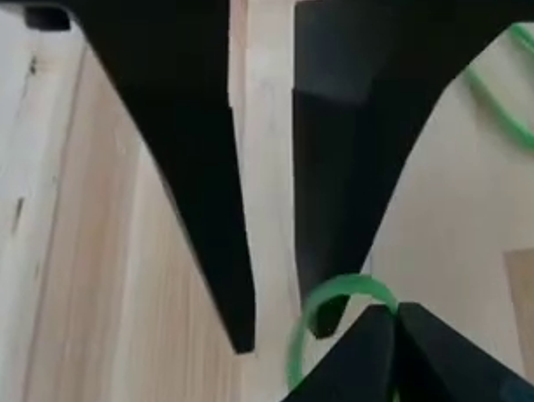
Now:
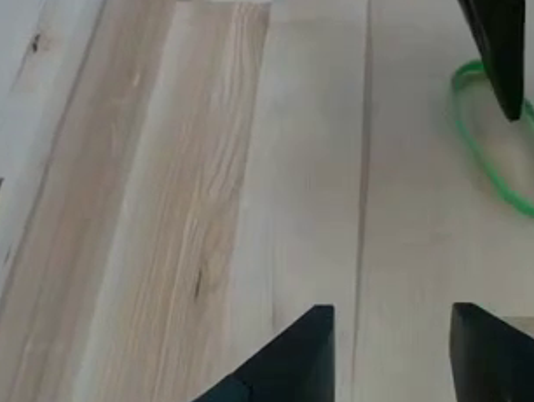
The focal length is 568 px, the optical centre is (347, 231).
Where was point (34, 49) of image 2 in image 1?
[32, 73]
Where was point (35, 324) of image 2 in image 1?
[70, 329]
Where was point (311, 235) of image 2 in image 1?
hidden
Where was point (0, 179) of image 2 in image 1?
[21, 199]
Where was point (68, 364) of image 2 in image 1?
[105, 362]
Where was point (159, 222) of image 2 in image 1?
[170, 215]
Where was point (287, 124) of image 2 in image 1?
[279, 98]
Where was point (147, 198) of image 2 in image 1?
[156, 194]
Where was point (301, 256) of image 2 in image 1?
hidden
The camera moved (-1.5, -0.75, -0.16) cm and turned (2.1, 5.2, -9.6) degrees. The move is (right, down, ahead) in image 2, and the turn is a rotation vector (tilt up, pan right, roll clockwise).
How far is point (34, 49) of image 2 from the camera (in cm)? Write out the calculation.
Same point in image 1: (32, 73)
Lens distortion: small
Without the rotation = (32, 73) rotated by (-2.1, -5.2, 9.6) degrees = (-4, 31)
Shift in x = -4 - 34 = -38 px
Pixels from centre = -4 - 347 = -351 px
Depth = (focal length · move right - pixels from centre · move ahead) / shift = (568 · (-1.5) - (-351) · (-0.16)) / (-38) = (-852 - 56.16) / (-38) = -908.16 / (-38) = 23.9 cm
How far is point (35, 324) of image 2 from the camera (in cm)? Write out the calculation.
Same point in image 1: (70, 329)
Lens distortion: small
Without the rotation = (70, 329) rotated by (-2.1, -5.2, 9.6) degrees = (-14, 301)
Shift in x = -14 - 35 = -49 px
Pixels from centre = -14 - 347 = -361 px
Depth = (focal length · move right - pixels from centre · move ahead) / shift = (568 · (-1.5) - (-361) · (-0.16)) / (-49) = (-852 - 57.76) / (-49) = -909.76 / (-49) = 18.6 cm
